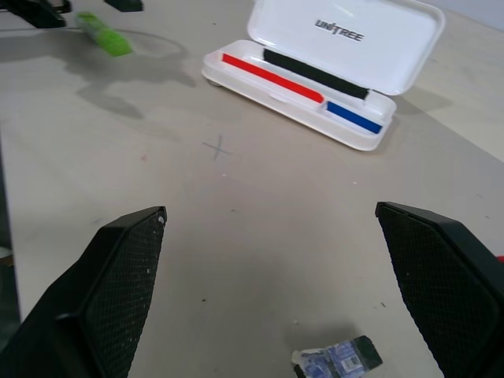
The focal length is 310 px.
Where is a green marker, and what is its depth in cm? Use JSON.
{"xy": [105, 35], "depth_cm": 33.7}
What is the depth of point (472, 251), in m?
0.065
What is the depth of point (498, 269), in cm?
6.1
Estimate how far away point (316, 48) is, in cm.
34.3
